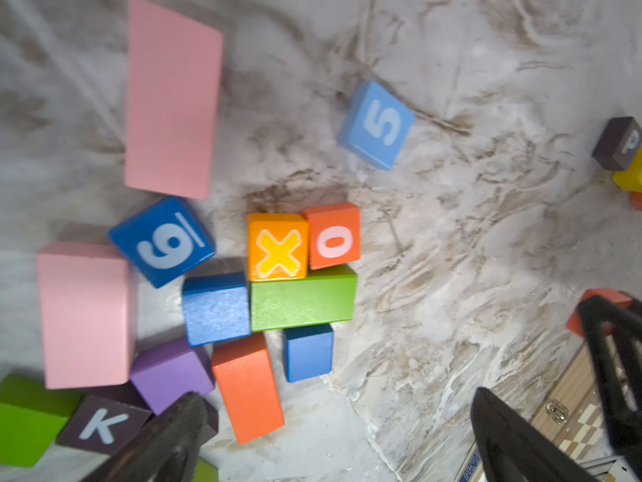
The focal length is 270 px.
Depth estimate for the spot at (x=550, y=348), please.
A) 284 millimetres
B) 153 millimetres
A) 284 millimetres
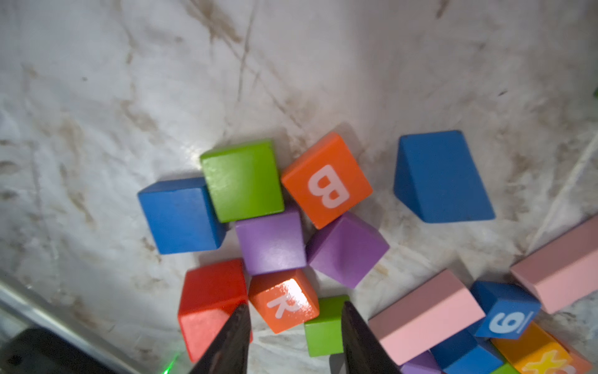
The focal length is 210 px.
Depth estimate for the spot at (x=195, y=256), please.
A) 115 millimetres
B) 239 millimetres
A) 115 millimetres
